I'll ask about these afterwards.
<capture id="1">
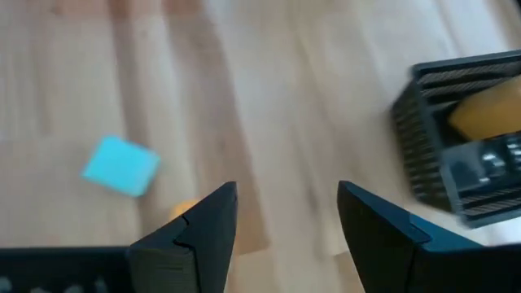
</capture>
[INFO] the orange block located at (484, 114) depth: 8 inches
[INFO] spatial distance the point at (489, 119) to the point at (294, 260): 7 inches
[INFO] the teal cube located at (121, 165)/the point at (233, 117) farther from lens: the point at (233, 117)
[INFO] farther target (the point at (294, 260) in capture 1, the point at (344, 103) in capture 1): the point at (344, 103) in capture 1
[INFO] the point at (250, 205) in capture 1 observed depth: 8 inches
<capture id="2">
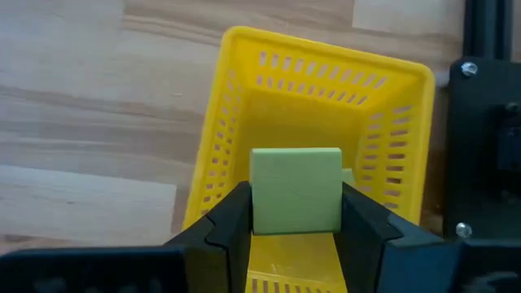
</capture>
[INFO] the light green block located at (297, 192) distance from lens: 4 inches
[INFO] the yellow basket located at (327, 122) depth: 8 inches
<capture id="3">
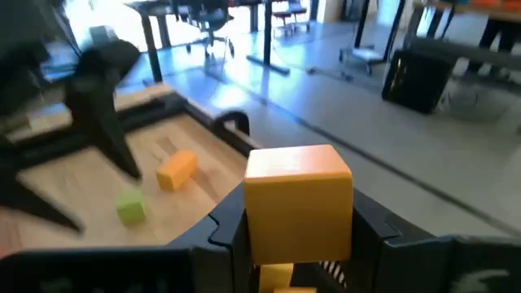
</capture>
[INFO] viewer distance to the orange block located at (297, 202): 3 inches
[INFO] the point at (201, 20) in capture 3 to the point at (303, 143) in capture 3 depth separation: 44 inches
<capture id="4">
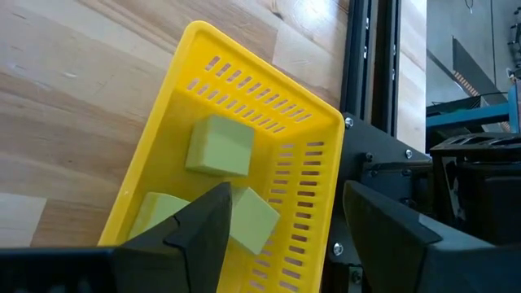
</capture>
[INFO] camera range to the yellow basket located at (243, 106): 7 inches
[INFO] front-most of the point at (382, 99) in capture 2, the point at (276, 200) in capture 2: the point at (276, 200) in capture 2
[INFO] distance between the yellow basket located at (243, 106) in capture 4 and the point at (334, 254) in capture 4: 5 inches
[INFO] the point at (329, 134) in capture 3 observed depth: 85 inches
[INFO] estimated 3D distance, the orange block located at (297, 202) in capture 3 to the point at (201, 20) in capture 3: 139 inches
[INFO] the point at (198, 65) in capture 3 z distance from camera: 129 inches
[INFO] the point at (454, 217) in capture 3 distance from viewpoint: 60 inches
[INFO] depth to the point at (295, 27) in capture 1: 9 inches
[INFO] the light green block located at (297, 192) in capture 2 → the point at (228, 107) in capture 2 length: 3 inches
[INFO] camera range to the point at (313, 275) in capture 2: 7 inches
